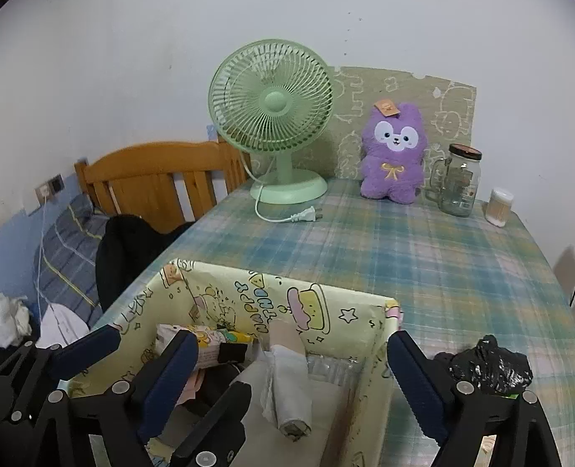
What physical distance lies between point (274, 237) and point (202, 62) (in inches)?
21.06

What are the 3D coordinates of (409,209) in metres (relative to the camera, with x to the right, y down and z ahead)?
(0.243, -0.053, 0.475)

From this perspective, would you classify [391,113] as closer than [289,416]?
No

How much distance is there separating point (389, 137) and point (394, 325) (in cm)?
42.8

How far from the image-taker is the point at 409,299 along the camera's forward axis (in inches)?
11.04

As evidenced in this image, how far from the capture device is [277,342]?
168mm

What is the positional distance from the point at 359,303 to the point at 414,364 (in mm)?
90

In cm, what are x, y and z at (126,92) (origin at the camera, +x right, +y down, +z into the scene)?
(-54.9, -50.6, 66.3)

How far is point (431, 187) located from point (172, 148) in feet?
2.364

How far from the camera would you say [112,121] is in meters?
0.746

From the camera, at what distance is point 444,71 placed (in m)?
0.401

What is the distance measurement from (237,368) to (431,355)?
19.2cm

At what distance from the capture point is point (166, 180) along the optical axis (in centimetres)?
78.6

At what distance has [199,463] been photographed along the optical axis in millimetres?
53

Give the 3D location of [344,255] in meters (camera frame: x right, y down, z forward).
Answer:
(0.083, 0.030, 0.365)

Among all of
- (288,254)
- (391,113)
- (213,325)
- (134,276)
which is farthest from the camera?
(134,276)

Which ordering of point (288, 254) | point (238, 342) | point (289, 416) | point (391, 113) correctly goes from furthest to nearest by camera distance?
point (391, 113) → point (288, 254) → point (238, 342) → point (289, 416)

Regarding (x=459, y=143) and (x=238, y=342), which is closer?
(x=238, y=342)

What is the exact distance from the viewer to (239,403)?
3.53 inches

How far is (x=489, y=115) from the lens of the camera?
405 mm

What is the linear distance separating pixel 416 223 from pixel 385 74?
1.100 feet

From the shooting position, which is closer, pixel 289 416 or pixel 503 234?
pixel 289 416

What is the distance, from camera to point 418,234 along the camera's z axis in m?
0.401
